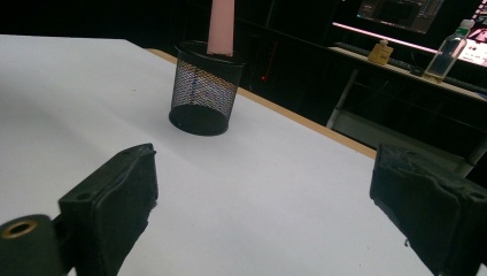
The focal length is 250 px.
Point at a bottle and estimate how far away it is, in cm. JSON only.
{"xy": [454, 44], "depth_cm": 102.9}
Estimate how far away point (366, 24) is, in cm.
142.7
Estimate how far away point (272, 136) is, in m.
0.37
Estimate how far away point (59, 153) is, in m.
0.22
